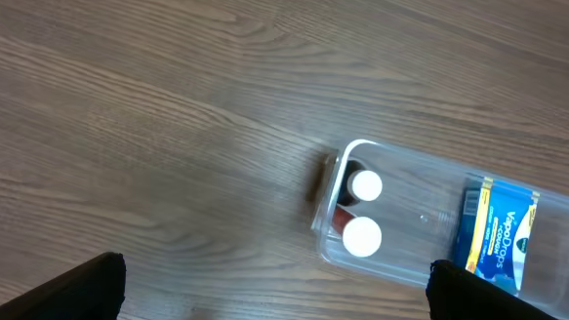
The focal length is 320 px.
From the camera, how far is pixel column 524, row 38?
A. 0.460 metres
B. 0.319 metres
C. 0.664 metres
A

Roughly how far is pixel column 2, row 204 from pixel column 306, row 153 in the actual scene?
A. 0.380 metres
B. 0.965 metres
C. 0.605 metres
A

Which is closest to the camera between pixel column 430, row 297 and pixel column 411, row 218?
A. pixel column 430, row 297
B. pixel column 411, row 218
A

Please report the distance between the lens and pixel column 2, row 204.
A. 0.077 metres
B. 0.372 metres
C. 0.170 metres
D. 0.816 metres
B

